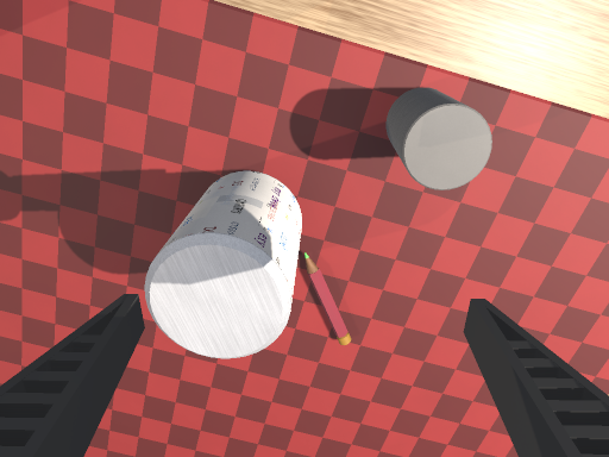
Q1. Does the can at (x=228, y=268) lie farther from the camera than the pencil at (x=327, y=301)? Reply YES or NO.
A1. NO

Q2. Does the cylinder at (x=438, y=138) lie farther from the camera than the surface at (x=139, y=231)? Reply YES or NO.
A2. NO

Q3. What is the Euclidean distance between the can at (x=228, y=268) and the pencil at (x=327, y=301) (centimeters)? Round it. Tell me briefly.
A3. Between the can at (x=228, y=268) and the pencil at (x=327, y=301), the distance is 14 cm.

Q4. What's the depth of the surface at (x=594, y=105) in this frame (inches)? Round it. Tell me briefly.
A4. The surface at (x=594, y=105) sits 39 in from the camera.

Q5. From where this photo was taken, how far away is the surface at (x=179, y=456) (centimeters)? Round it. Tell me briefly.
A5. Relative to the camera, the surface at (x=179, y=456) sits at a depth of 42 cm.

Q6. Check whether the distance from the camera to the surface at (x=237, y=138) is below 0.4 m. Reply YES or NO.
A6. YES

